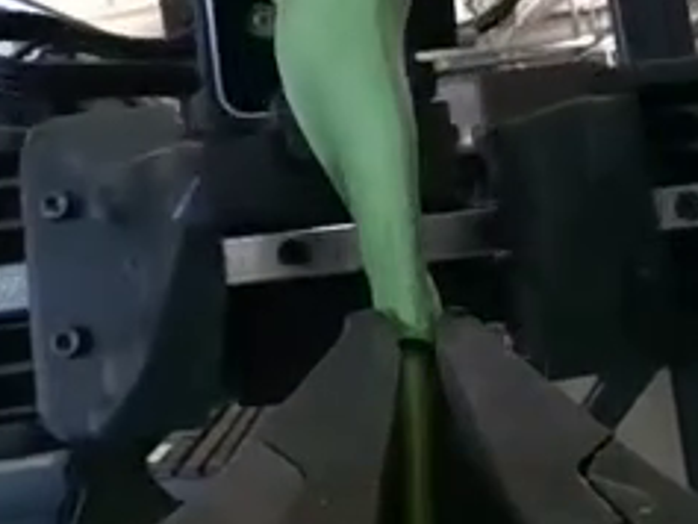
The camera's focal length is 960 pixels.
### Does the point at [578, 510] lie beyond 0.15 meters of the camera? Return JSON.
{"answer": false}

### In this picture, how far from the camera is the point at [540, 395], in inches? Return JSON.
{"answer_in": 3.4}

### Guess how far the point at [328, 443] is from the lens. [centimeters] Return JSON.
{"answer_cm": 7.5}

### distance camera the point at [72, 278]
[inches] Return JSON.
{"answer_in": 6.5}

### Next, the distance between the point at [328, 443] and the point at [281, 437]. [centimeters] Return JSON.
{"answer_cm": 0.4}

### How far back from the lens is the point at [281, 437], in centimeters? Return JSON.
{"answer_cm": 7.6}

